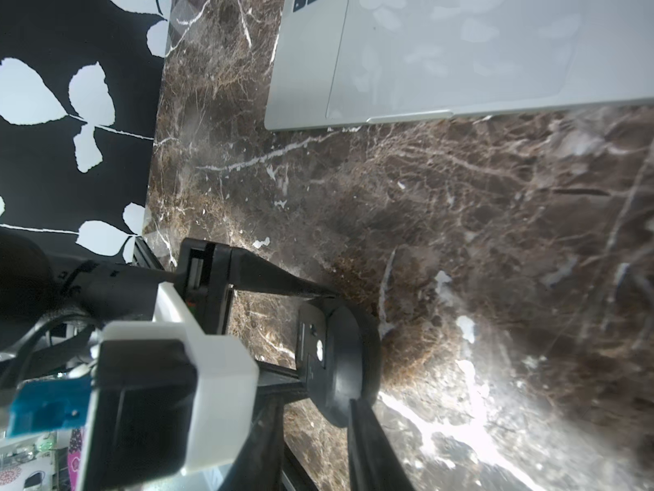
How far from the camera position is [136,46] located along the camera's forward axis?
0.531m

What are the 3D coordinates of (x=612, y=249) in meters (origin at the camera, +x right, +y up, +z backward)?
(0.110, -0.001, -0.112)

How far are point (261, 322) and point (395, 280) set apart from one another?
15.1 cm

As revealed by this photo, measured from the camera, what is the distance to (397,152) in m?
0.178

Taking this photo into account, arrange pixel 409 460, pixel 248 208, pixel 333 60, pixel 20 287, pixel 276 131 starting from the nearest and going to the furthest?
1. pixel 20 287
2. pixel 409 460
3. pixel 333 60
4. pixel 276 131
5. pixel 248 208

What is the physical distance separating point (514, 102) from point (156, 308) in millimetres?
199

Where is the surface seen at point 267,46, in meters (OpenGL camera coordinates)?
(-0.062, 0.193, -0.288)

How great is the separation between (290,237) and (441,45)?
162mm

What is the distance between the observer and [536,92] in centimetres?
12.4

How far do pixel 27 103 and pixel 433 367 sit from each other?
719 millimetres

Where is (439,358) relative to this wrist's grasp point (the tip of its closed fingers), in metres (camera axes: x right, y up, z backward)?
(0.065, -0.004, -0.058)

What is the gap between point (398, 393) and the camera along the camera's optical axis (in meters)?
0.166

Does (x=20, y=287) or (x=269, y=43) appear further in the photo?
(x=269, y=43)

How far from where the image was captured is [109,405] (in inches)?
2.58

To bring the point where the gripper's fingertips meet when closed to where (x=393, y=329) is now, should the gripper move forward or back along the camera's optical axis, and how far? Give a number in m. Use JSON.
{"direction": "forward", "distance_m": 0.077}

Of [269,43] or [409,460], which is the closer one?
[409,460]

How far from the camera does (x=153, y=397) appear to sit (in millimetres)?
71

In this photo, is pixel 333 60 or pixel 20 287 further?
pixel 333 60

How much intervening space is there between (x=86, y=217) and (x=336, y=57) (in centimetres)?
61.3

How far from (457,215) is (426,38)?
0.329 ft

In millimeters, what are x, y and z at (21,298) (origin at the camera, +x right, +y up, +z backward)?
(-123, -20, -104)

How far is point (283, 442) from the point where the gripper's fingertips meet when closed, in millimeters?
15

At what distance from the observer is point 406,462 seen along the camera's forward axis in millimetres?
160

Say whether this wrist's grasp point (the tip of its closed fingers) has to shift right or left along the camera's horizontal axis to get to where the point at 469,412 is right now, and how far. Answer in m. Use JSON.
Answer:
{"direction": "right", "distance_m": 0.076}

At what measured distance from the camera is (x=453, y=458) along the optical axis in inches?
5.66

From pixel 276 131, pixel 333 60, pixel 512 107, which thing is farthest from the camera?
pixel 276 131

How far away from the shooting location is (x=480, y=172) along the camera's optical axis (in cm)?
14.5
